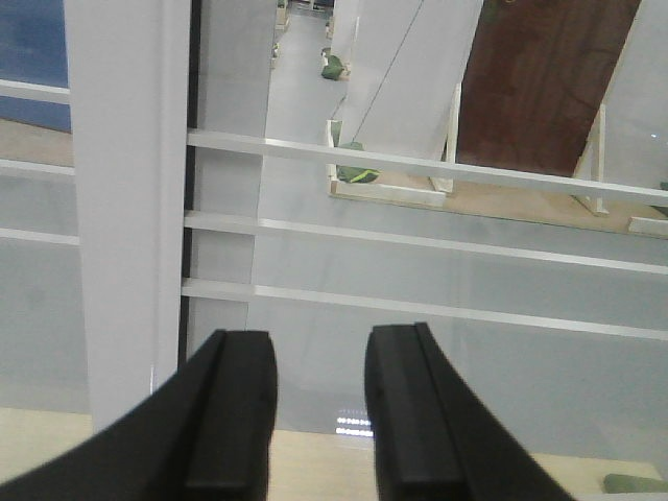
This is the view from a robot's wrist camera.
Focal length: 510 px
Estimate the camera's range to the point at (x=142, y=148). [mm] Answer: 362 mm.
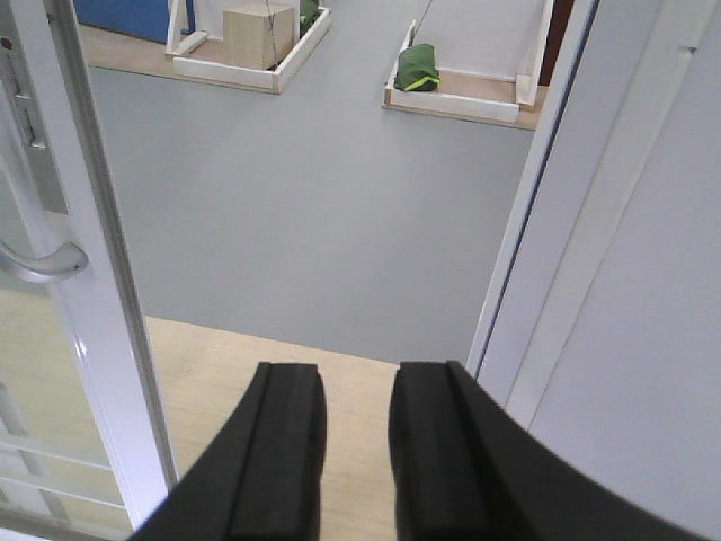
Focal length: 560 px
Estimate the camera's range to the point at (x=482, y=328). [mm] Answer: 468 mm.
